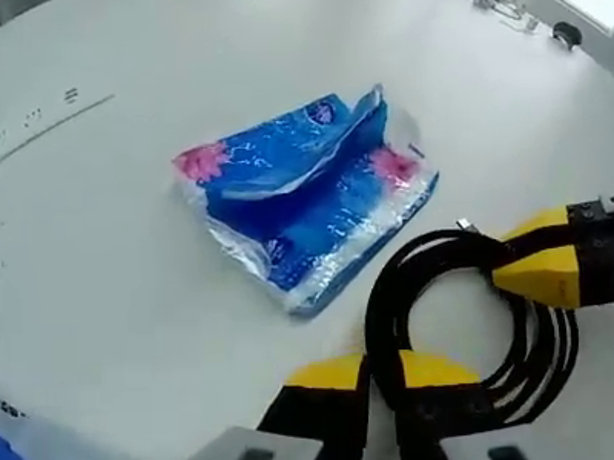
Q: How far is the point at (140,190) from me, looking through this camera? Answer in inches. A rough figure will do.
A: 7 inches
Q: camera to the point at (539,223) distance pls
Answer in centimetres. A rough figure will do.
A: 14 centimetres
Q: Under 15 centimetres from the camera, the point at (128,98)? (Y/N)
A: N
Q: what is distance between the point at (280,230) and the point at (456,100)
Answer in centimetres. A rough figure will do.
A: 23 centimetres
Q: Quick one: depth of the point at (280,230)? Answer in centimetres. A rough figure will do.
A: 16 centimetres
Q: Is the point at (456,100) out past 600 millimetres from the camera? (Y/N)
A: N
